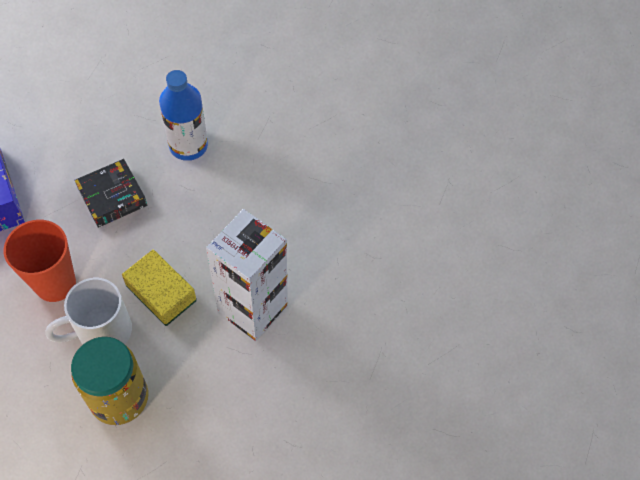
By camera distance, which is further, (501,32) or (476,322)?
(501,32)

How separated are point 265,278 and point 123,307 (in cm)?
21.4

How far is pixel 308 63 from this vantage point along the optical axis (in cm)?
151.9

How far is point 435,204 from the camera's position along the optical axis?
4.565 feet

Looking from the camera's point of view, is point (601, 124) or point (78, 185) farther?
point (601, 124)

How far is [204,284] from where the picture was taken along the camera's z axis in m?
1.315

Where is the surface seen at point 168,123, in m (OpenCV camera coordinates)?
(-0.228, -0.175, 1.341)

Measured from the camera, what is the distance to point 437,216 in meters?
1.381

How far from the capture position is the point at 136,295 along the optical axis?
50.91 inches

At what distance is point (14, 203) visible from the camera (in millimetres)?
1305

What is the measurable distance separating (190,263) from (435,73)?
53.7 cm

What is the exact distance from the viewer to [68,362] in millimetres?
1252

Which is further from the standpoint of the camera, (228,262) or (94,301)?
(94,301)

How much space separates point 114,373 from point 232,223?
0.238 meters

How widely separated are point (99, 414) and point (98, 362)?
0.306 ft

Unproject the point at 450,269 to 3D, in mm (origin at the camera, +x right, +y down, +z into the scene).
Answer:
(196, 44, 1337)

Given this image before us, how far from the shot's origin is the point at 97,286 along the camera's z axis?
1232 millimetres

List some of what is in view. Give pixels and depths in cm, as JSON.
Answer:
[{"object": "box", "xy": [249, 273], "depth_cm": 110.0}, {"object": "mug", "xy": [93, 311], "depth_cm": 128.5}]
